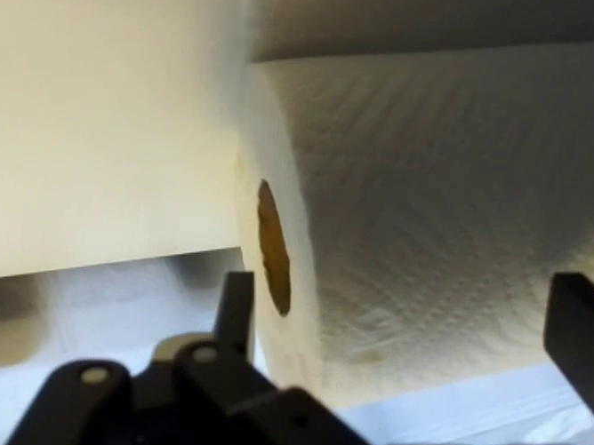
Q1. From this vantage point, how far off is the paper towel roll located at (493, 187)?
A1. 18.8 cm

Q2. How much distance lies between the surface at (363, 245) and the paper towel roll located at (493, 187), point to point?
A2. 4.3 cm

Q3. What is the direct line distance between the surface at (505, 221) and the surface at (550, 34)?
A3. 10.3 cm

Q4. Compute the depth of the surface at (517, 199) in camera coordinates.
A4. 18.9 cm

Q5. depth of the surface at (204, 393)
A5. 10.7 cm

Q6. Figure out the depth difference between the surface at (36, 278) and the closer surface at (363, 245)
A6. 9.8 cm

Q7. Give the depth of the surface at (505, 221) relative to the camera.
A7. 18.7 cm

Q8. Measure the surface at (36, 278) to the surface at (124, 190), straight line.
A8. 6.4 cm

